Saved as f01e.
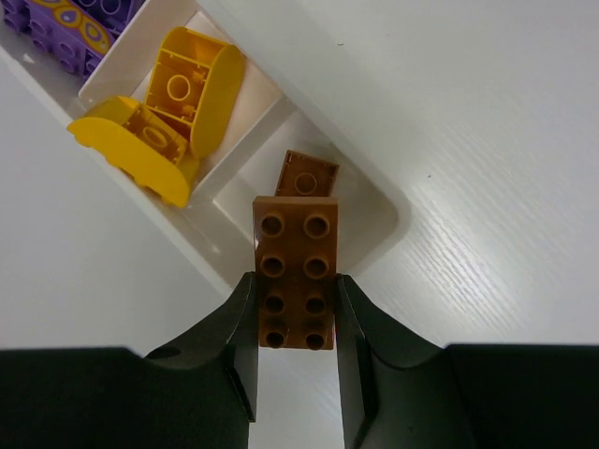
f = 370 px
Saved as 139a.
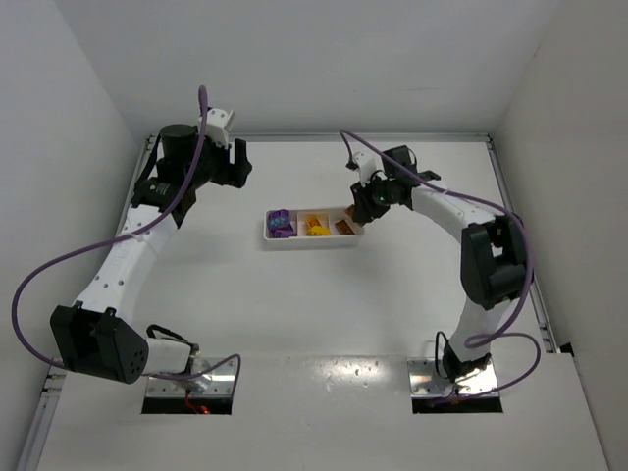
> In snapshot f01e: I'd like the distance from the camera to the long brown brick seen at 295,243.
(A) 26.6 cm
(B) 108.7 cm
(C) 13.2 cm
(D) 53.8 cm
(C) 13.2 cm
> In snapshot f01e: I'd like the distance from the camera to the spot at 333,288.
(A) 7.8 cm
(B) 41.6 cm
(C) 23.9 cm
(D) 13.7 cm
(D) 13.7 cm
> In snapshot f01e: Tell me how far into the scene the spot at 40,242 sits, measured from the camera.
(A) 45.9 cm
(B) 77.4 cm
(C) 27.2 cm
(C) 27.2 cm
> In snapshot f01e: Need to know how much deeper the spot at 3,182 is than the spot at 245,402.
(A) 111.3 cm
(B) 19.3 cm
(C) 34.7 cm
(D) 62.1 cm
(B) 19.3 cm
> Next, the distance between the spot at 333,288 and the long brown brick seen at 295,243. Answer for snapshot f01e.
2.3 cm
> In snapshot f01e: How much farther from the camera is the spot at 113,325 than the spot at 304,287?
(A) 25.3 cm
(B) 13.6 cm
(B) 13.6 cm
